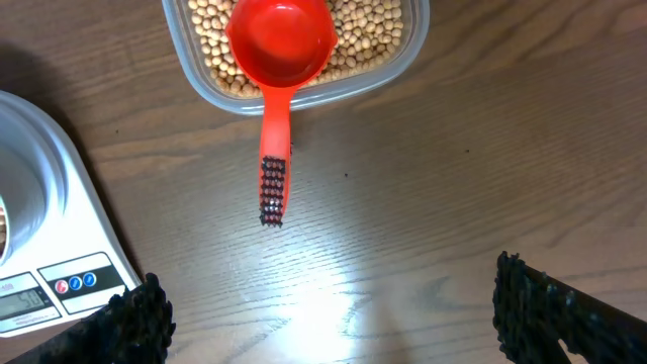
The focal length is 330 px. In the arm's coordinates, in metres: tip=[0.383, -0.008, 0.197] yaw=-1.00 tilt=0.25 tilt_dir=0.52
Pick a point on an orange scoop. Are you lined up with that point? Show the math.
Orange scoop: at (281, 35)
Going straight down, the gripper lands at: (318, 177)
Gap right in the image ≈ -0.025 m
Gap up in the image ≈ 0.105 m
Image right, in the arm's axes = (cos(yaw), sin(yaw)) = (cos(-1.00), sin(-1.00)) = (0.540, -0.841)
Image up, in the arm's axes = (-sin(yaw), cos(yaw)) = (0.841, 0.540)
Move = gap right × image right + gap up × image up = -0.025 × (0.540, -0.841) + 0.105 × (0.841, 0.540) = (0.075, 0.078) m
Target = tip + move = (0.383, -0.008) + (0.075, 0.078) = (0.458, 0.070) m
Length of the move = √(0.075² + 0.078²) = 0.108 m
Lined up (within 0.02 m)? 0.108 ≥ 0.02, so no
